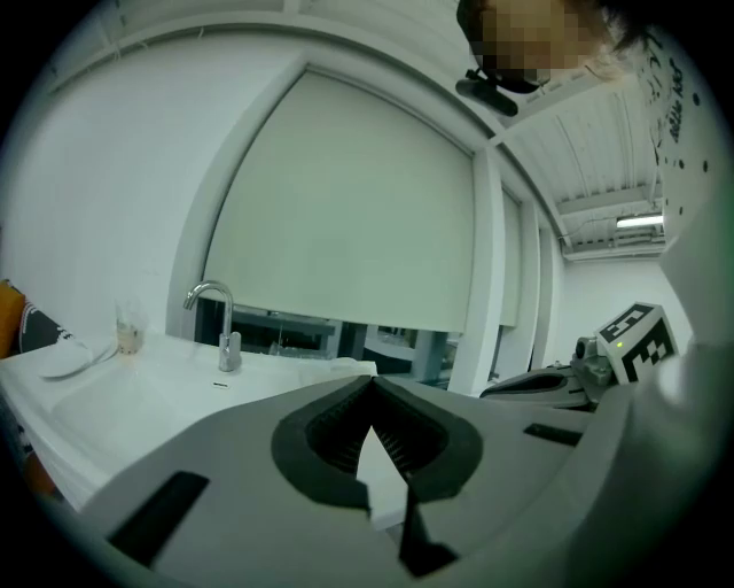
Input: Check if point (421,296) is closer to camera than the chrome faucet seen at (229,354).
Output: no
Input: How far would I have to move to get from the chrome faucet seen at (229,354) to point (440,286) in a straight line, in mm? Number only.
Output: 1076
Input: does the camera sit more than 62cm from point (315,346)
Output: yes
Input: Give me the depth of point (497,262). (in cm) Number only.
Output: 106.3
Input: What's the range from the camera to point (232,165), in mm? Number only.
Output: 541
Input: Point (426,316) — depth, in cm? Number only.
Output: 99.1
